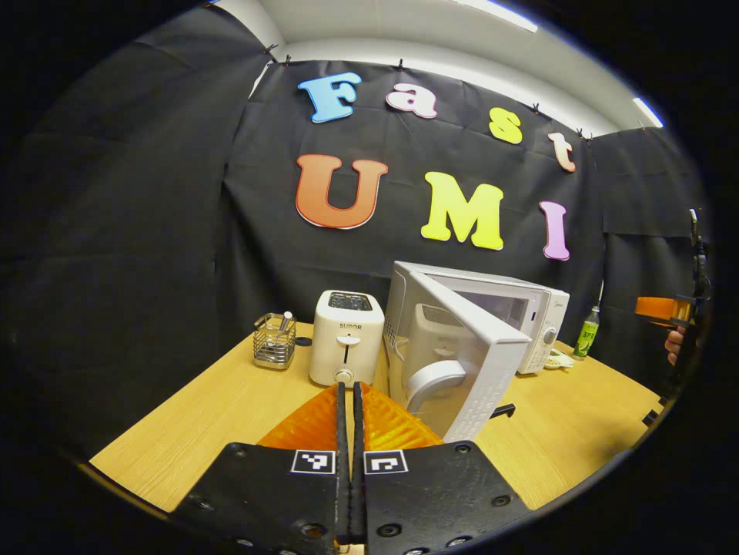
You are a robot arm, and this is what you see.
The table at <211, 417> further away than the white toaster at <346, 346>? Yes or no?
no
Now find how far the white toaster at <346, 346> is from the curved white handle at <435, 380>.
The distance is about 26 centimetres.
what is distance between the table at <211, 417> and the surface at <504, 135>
Close to 135 centimetres.
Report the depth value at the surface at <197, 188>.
I'd say 55 centimetres.
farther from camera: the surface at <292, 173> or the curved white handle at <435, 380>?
The surface at <292, 173>.
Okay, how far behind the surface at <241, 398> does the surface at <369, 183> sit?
48 centimetres farther.
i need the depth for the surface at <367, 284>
Roughly 79 centimetres.
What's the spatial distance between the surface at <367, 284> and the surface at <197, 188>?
~64 centimetres
